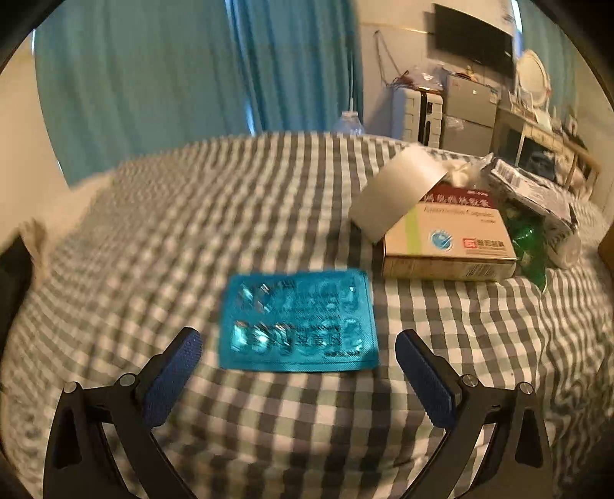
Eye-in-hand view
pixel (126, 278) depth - 178 mm
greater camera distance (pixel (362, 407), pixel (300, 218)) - pixel (300, 218)
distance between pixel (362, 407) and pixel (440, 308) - 83 mm
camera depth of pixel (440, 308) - 135 mm
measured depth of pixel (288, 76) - 1433 mm
